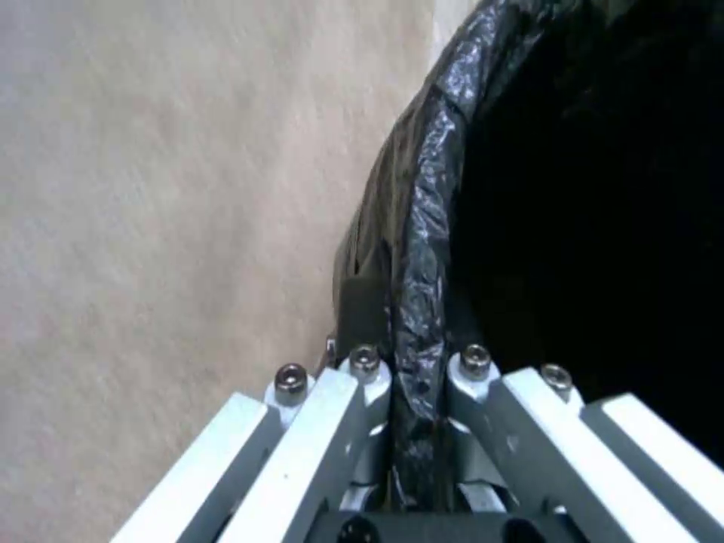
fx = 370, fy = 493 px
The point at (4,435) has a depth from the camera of 27.9 cm.
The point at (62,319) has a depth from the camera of 29.8 cm.
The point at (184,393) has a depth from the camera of 30.4 cm.
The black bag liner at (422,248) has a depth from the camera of 10.0 cm.
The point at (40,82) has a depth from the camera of 33.3 cm.
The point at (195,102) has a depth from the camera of 36.3 cm.
